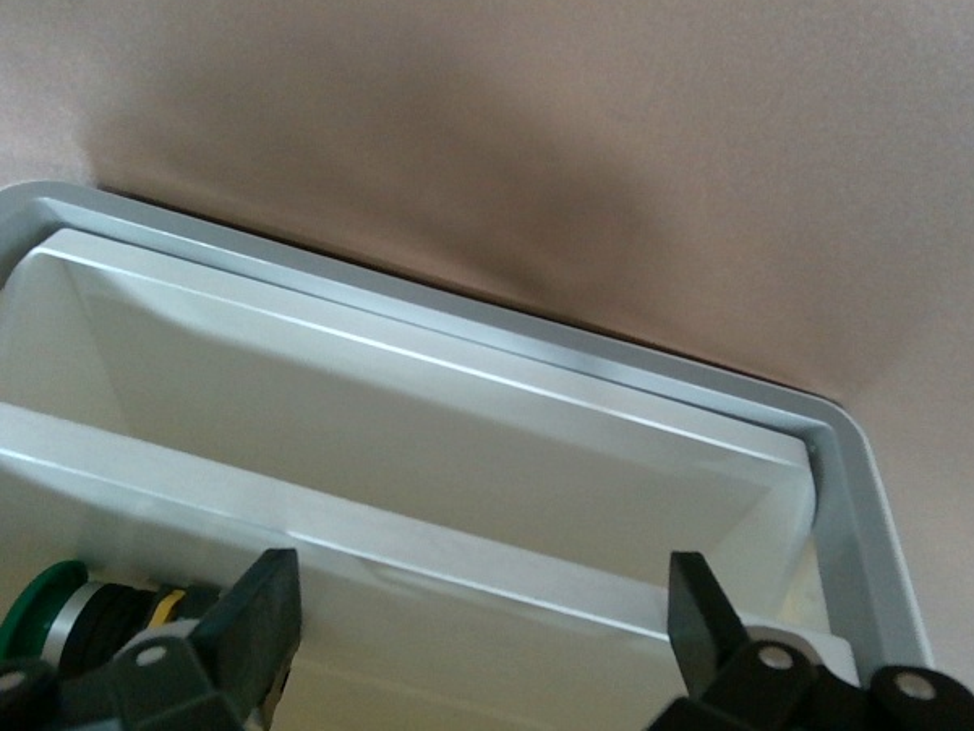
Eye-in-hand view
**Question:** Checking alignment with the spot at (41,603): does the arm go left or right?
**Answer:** Left.

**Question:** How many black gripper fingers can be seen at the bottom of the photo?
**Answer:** Two

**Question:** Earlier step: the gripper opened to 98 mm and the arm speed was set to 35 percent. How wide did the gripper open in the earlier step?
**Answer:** The gripper opened to 98 mm.

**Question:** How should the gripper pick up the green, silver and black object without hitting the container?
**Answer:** Lower in slowly, clear of the walls

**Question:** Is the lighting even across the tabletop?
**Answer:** No, a soft dark shadow falls on the surface behind the container.

